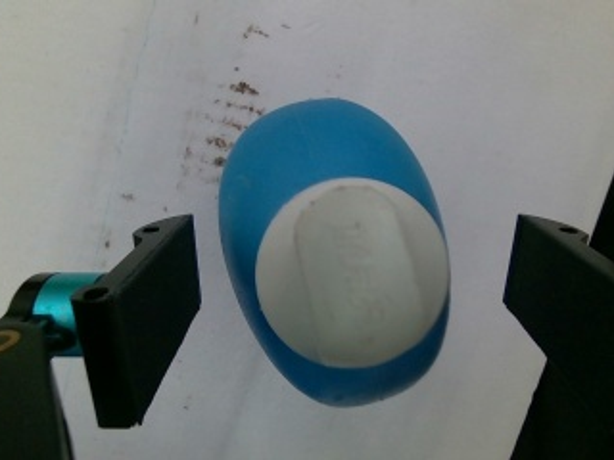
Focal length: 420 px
the frosted translucent white plastic cap near (352, 271)_width:
31 millimetres
